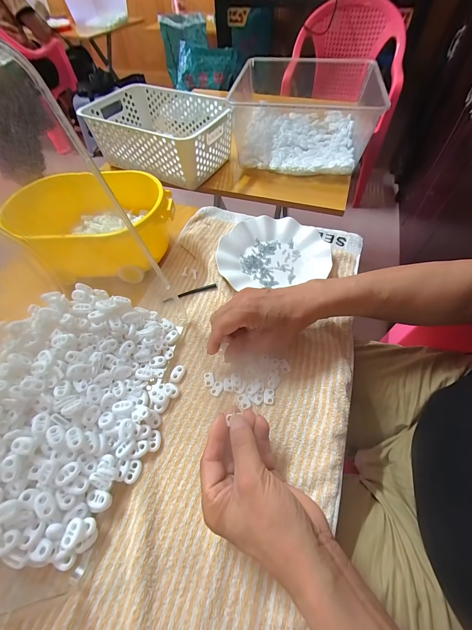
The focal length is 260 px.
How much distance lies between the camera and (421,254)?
46.17 inches

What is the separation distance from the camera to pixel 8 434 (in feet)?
0.82

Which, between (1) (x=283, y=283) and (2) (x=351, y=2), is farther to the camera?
(2) (x=351, y=2)

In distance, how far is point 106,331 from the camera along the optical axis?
33.4 centimetres

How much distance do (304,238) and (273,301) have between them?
224 mm

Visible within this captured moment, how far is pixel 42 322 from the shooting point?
307 mm

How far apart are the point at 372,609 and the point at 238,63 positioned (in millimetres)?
1672

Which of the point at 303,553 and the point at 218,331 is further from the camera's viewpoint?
the point at 218,331

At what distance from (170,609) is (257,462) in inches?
5.91

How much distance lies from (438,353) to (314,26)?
1446 mm

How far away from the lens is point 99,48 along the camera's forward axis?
166.7 cm

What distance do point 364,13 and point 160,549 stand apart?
1.83 metres

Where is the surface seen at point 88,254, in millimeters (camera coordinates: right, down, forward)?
(-202, -83, 359)

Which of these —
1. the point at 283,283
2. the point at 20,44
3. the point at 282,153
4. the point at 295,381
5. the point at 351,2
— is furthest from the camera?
the point at 20,44

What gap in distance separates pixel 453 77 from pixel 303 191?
40.57 inches

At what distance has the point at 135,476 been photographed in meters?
0.27

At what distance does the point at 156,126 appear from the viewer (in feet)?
2.29

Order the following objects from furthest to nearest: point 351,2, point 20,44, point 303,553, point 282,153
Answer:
point 20,44 > point 351,2 > point 282,153 > point 303,553

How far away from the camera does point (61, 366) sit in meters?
0.29

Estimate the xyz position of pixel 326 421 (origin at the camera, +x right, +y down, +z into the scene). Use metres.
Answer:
(0.104, 0.122, 0.301)

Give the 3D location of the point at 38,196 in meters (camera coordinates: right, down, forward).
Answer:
(-0.322, -0.194, 0.428)

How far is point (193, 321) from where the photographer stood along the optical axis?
38.7cm

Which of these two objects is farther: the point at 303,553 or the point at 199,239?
the point at 199,239
